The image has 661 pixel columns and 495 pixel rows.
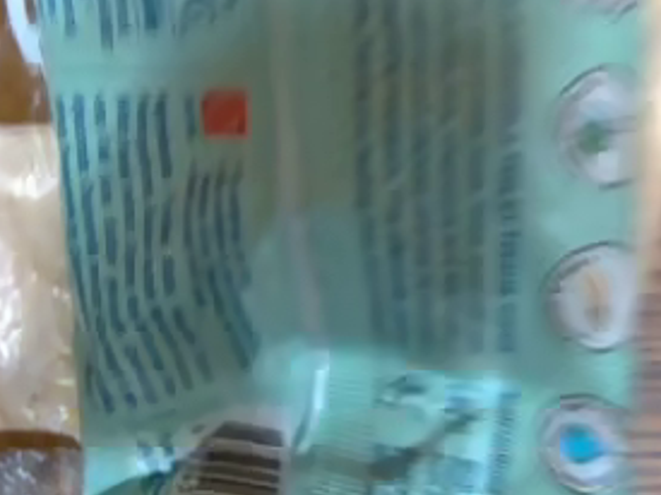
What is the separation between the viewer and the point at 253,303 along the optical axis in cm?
9.6

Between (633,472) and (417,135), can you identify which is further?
(633,472)

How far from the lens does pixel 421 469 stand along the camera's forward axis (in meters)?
0.099

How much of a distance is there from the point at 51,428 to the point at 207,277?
41 mm

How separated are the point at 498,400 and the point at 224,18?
5.4 cm

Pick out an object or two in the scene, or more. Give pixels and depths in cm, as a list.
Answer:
- pale green packet (366, 231): 9.0 cm

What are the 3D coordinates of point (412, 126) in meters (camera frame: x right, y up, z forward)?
(0.009, 0.013, 0.086)

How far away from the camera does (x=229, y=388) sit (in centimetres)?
10.2

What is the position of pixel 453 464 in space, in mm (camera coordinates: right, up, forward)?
(16, -28, 98)

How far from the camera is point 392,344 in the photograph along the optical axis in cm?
9.5

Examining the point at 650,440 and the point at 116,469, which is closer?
the point at 116,469

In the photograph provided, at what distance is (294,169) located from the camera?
0.298 ft

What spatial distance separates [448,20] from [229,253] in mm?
36

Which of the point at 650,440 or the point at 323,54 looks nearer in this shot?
the point at 323,54

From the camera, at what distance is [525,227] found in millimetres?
85

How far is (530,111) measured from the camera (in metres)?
0.083

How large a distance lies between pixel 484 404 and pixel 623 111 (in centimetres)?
3.9

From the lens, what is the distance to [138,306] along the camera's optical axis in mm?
99
